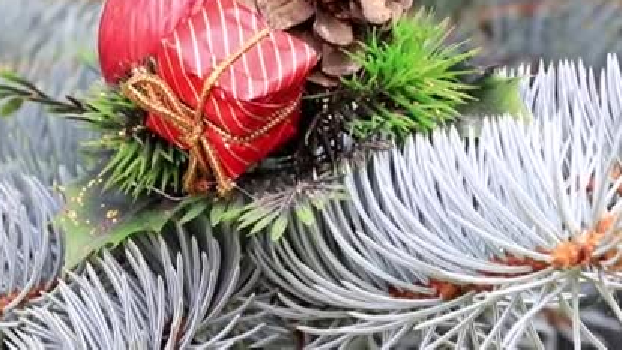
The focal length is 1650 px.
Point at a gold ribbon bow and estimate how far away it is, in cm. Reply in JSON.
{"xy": [196, 119], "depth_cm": 34.5}
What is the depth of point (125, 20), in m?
0.36
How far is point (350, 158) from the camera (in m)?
0.35
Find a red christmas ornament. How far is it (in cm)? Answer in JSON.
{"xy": [224, 90], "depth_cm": 34.5}
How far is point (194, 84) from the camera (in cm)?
34.6
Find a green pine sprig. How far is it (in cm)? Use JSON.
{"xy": [110, 129], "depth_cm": 36.1}
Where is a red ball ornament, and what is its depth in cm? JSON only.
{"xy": [149, 9], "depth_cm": 35.7}
